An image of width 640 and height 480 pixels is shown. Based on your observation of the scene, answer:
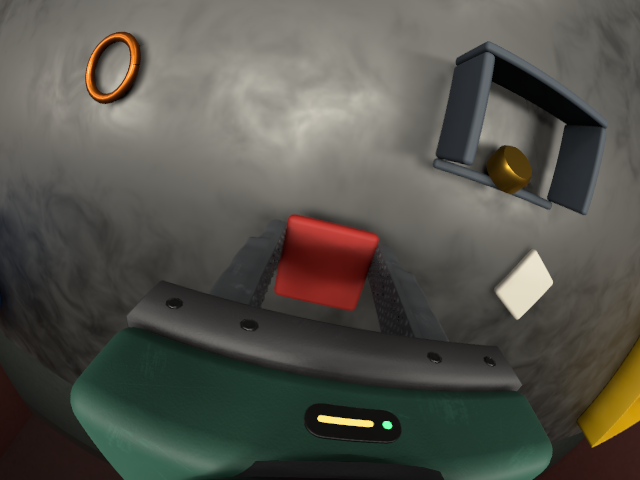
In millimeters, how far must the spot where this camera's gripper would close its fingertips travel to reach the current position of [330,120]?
94

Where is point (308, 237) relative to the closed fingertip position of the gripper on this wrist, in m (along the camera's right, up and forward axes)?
(-0.013, 0.008, -0.009)

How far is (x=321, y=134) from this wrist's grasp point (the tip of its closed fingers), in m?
0.09

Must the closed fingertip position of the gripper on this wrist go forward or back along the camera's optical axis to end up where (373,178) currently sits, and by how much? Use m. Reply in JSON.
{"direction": "forward", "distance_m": 0.023}

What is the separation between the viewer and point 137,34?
165 mm

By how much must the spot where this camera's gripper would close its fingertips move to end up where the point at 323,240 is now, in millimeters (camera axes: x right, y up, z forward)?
(-3, 6, -9)

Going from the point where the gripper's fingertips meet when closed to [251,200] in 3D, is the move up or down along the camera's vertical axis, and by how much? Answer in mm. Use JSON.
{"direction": "up", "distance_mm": 37}

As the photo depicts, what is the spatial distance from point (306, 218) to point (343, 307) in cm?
6.9

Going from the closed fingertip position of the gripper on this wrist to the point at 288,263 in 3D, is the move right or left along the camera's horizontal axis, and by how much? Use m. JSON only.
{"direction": "left", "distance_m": 0.026}

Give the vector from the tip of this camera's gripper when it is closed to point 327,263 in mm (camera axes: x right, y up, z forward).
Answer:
(-1, -9, -3)

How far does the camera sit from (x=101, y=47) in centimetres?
15.9

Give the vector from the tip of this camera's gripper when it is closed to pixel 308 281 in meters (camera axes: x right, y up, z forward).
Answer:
(-0.013, -0.022, 0.002)

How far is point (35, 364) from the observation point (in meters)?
1.76

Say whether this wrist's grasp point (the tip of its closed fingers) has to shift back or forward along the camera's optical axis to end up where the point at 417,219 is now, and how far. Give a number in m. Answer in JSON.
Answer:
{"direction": "forward", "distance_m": 0.033}

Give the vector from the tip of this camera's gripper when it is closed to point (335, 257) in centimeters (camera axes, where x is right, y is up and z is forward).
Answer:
(0.4, -0.5, -0.5)

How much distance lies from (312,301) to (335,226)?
56mm

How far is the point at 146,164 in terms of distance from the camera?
208mm

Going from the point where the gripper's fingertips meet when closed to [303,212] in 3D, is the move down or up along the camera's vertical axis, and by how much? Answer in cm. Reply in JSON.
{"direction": "up", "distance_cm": 2.8}

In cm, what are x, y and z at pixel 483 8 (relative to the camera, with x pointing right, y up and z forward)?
(13.7, 19.4, 15.1)

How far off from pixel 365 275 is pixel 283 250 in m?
0.06
